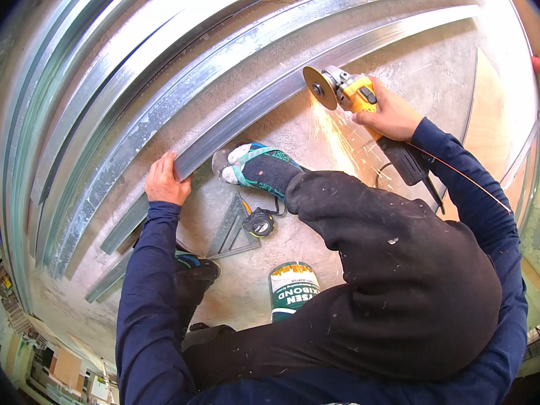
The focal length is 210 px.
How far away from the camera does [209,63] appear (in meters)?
0.330

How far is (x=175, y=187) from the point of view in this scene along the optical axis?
1.372 ft

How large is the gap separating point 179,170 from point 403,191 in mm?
647

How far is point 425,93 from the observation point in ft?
1.416

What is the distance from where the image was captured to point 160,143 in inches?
17.46

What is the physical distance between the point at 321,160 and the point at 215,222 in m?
0.329

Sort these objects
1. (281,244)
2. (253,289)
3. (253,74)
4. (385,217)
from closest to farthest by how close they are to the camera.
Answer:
(385,217)
(253,74)
(281,244)
(253,289)

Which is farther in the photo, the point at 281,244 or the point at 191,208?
the point at 281,244

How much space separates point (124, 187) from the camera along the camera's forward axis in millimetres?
476

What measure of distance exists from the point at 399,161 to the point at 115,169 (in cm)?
60.3

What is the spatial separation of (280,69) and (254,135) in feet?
0.546

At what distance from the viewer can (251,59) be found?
0.375 meters

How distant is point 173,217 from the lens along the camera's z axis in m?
0.412

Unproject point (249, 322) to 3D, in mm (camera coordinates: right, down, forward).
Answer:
(-96, 544, 830)

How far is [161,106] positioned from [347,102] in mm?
362

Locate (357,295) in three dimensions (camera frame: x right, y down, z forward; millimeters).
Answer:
(94, 102, 197)

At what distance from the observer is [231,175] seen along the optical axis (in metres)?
0.440

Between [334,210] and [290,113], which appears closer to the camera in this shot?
[334,210]

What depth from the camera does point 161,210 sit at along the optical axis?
0.407m

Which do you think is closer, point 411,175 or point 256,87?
point 411,175

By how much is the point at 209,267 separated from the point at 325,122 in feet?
1.626

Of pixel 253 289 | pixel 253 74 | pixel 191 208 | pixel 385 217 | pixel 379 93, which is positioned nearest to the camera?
pixel 385 217

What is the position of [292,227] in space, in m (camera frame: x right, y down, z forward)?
(0.066, 0.073, 0.606)
